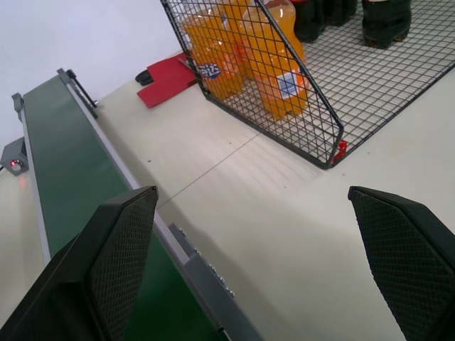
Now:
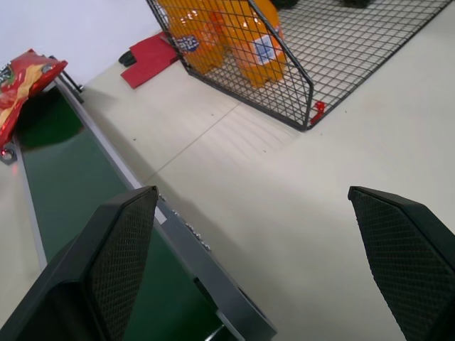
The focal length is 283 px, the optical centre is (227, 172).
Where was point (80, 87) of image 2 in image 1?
[95, 102]
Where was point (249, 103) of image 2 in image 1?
[268, 135]
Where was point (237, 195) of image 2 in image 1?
[255, 230]
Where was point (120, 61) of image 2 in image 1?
[137, 79]
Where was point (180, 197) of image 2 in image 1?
[195, 228]
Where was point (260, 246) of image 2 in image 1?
[280, 288]
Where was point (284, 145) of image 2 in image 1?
[305, 182]
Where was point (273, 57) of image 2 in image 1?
[293, 93]
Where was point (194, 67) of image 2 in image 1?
[213, 92]
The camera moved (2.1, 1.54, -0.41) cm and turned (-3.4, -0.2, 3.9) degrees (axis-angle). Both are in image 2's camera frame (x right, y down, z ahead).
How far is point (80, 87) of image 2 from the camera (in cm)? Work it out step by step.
Same point in image 1: (95, 102)
Lens distortion: small
Without the rotation = (95, 102) rotated by (3.4, 0.2, -3.9) degrees = (89, 93)
Shift in x = 89 − 80 = 9 px, too small to triangulate
Estimated depth ≈ 57.0 cm
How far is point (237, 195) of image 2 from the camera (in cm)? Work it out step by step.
Same point in image 1: (255, 230)
Lens distortion: small
Without the rotation = (255, 230) rotated by (3.4, 0.2, -3.9) degrees = (259, 211)
Shift in x = 259 − 237 = 22 px
Pixels from centre = 259 − 227 = 32 px
Depth = (focal length × move right − pixels from centre × move ahead) / shift = (283 × 2.1 − 32 × (-0.41)) / 22 = (594.3 − (-13.12)) / 22 = 607.42 / 22 = 27.6 cm
